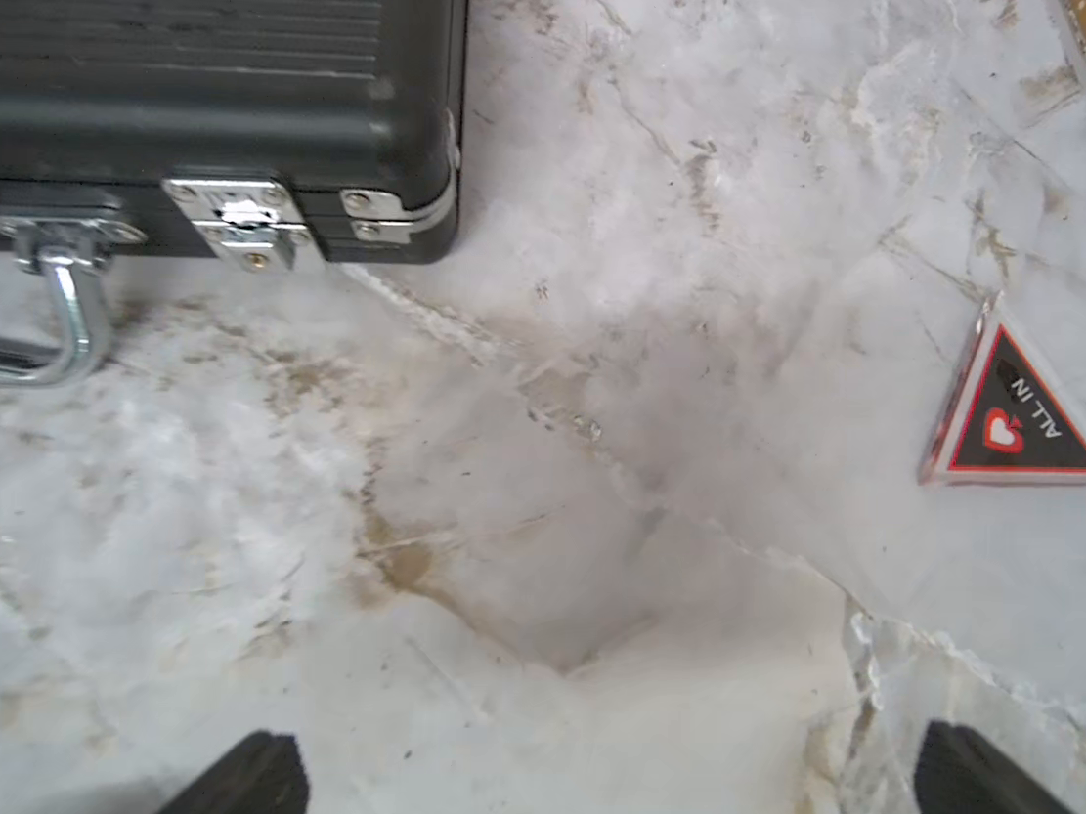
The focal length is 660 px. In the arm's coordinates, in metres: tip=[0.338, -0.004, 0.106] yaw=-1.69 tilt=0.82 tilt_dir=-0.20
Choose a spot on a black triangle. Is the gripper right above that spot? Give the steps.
Black triangle: at (1021, 433)
Where the gripper would land: (585, 709)
Gap right in the picture ≈ 0.139 m
Gap up in the picture ≈ 0.077 m
Picture right, in the arm's axes = (cos(yaw), sin(yaw)) = (cos(-1.69), sin(-1.69)) = (-0.119, -0.993)
Picture up, in the arm's axes = (-sin(yaw), cos(yaw)) = (0.993, -0.119)
Move = gap right × picture right + gap up × picture up = 0.139 × (-0.119, -0.993) + 0.077 × (0.993, -0.119) = (0.060, -0.147) m
Goal = tip + move = (0.338, -0.004) + (0.060, -0.147) = (0.398, -0.151) m
Length of the move = √(0.060² + (-0.147)²) = 0.159 m
Lined up (within 0.02 m)? 0.159 ≥ 0.02, so no
